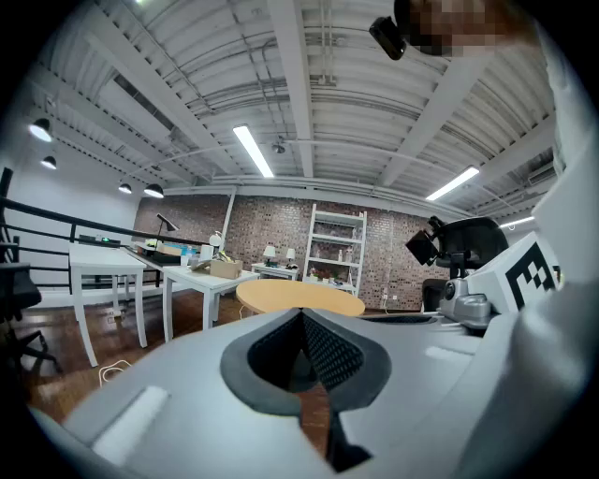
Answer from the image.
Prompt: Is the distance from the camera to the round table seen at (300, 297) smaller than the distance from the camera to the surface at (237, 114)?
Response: Yes.

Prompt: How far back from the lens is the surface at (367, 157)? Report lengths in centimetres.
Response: 216.1 centimetres.

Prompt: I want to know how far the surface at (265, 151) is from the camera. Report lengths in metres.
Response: 2.438 metres.

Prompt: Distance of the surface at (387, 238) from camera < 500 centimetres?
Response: Yes.

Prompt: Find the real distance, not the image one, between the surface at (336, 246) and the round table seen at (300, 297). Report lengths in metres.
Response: 2.090 metres.

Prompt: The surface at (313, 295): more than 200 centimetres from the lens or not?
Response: No.

